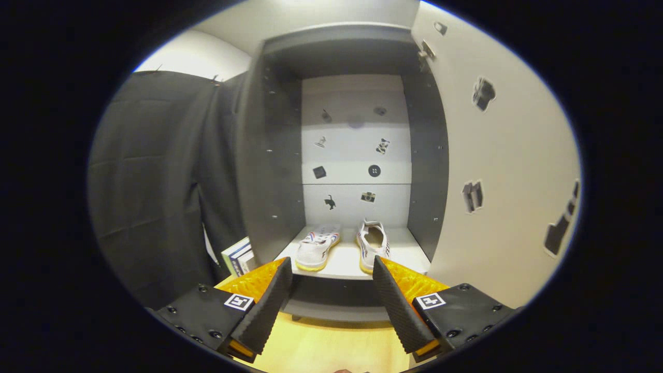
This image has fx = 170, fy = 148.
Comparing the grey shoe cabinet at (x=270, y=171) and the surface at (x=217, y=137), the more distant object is the surface at (x=217, y=137).
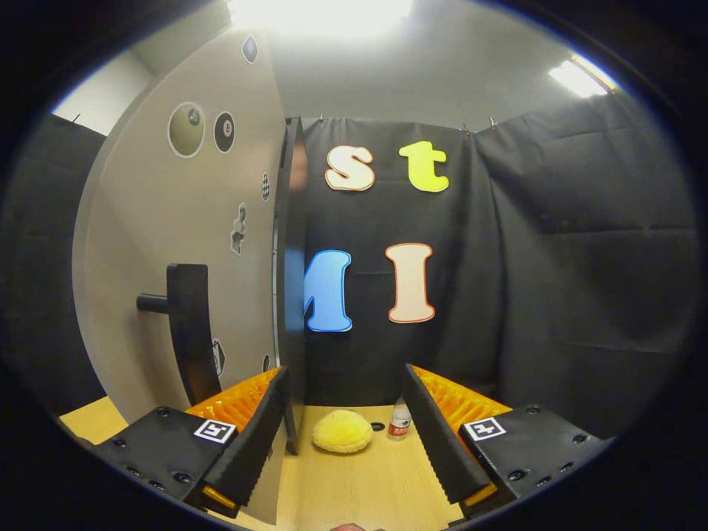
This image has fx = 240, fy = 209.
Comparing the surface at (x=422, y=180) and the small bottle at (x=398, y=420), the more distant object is the surface at (x=422, y=180).
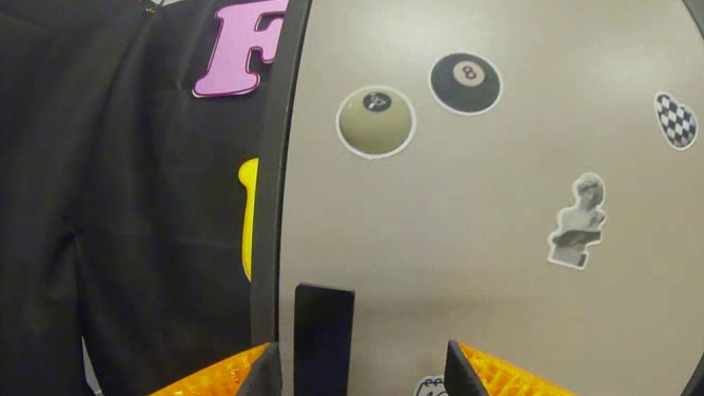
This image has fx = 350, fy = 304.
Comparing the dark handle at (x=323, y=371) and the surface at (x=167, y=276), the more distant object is the surface at (x=167, y=276).
